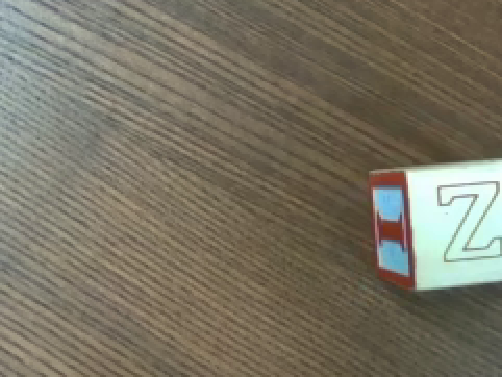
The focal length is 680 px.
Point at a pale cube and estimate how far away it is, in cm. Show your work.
Pixel: (450, 207)
Edge pixels: (447, 165), (456, 286)
Span in pixels = √((456 − 447)² + (286 − 165)²) = 121 px
True span ≈ 2.9 cm
Distance = focal length × true span / span in pixels = 680 × 2.9 / 121 = 16.3 cm
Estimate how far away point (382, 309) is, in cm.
19.4
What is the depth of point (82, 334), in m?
0.187
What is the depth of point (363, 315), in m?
0.194
